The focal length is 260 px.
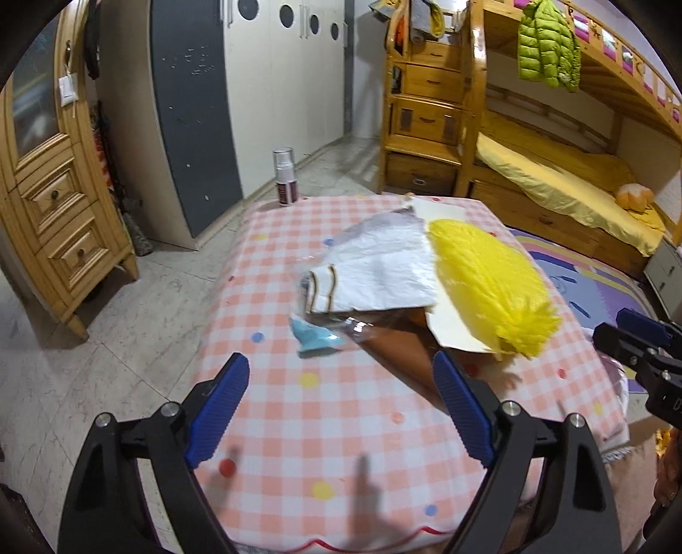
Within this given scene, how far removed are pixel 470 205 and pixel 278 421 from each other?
477 mm

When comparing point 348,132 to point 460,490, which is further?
point 348,132

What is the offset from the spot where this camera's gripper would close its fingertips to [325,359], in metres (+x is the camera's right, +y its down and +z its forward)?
(-0.013, 0.027, 0.090)

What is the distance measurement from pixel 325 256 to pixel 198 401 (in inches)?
9.50

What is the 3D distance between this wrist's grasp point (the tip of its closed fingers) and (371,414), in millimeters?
85

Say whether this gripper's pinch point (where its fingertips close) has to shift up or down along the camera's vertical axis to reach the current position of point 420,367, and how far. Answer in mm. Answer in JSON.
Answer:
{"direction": "down", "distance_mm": 28}

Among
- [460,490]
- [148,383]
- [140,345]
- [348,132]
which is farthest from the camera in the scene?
[348,132]

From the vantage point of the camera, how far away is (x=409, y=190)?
1454 mm

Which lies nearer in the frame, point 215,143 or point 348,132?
point 215,143

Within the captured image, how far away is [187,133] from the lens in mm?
754

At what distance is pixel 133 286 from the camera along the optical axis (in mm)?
893

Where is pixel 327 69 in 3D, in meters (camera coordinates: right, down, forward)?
(-0.103, -1.708, 1.526)

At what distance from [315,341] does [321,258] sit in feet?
0.393

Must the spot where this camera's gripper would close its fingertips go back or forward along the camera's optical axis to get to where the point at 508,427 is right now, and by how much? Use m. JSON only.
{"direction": "back", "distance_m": 0.071}

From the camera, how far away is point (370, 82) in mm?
2038

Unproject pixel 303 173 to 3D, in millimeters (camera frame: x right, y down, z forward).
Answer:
(-253, -785, 1663)

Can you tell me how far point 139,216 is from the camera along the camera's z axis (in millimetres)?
980

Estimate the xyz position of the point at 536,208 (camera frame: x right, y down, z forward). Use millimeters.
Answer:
(1054, -430, 1074)

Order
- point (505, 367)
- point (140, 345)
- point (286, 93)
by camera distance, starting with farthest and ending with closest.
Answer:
point (286, 93), point (140, 345), point (505, 367)

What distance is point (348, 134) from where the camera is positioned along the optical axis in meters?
2.378

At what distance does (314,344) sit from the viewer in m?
0.219

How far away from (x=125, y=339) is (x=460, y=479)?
3.391 ft

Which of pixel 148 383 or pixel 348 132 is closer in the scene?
pixel 148 383

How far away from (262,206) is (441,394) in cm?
42.0

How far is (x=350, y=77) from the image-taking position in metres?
1.956

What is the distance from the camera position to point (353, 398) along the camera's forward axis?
0.638 ft

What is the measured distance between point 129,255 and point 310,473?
3.754 ft
